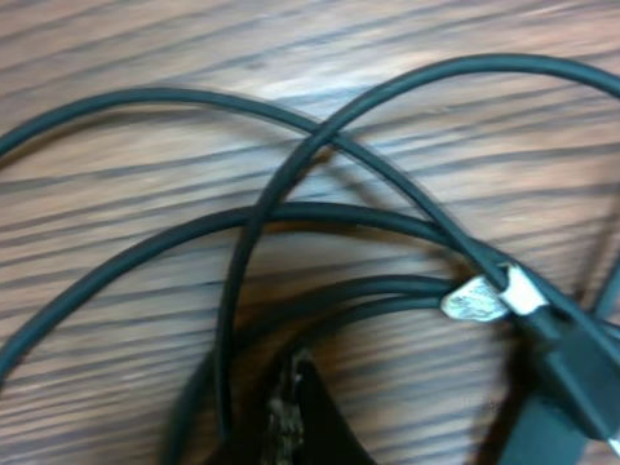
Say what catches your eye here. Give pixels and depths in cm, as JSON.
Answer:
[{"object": "silvery plug", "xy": [478, 300], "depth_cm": 9.5}]

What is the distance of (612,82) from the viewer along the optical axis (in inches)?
3.76

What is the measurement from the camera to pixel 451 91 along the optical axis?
0.10 m

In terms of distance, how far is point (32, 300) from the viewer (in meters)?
0.10

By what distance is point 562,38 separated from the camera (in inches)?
4.04

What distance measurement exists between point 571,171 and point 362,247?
0.175ft

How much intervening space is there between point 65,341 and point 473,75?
11.5 cm

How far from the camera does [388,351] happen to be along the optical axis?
0.322ft

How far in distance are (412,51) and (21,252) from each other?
10.5cm

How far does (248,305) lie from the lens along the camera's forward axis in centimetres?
9.7

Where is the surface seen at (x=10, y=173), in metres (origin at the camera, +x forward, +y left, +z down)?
(0.097, 0.071, -0.014)

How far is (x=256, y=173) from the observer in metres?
0.10

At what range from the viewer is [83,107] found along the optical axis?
9.5 centimetres

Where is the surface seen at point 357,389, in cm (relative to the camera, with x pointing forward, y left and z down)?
(9.8, -1.1, 3.6)

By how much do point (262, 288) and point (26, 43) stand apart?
82 mm
